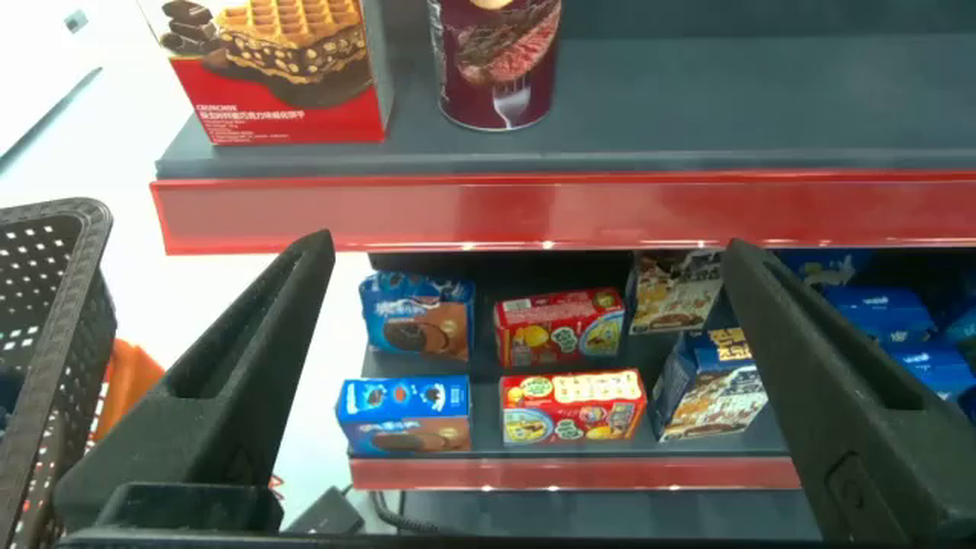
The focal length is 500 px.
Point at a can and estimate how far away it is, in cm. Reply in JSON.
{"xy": [493, 35], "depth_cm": 22.9}
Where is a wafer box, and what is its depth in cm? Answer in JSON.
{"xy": [276, 60], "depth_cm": 23.1}
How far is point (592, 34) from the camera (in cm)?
33.5
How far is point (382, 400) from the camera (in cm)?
49.5
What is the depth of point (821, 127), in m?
0.266
